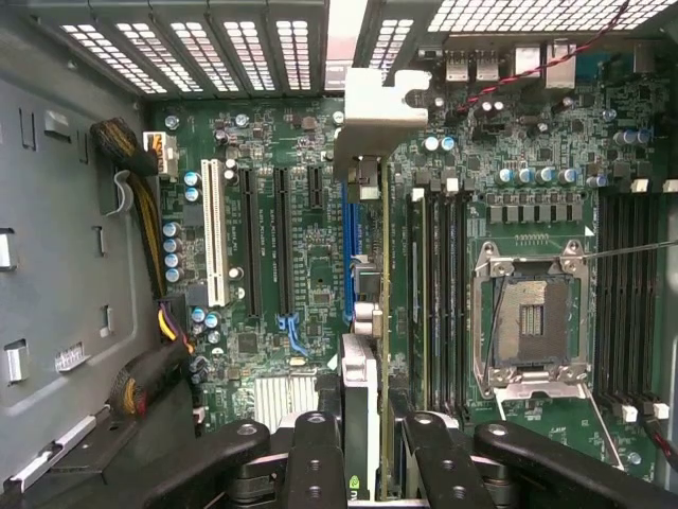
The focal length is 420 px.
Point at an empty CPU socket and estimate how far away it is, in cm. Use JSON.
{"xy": [530, 318], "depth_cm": 26.8}
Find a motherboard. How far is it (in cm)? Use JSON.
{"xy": [286, 265], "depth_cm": 25.5}
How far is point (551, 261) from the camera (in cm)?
26.6
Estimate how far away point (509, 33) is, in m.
0.219
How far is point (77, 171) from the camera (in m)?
0.181
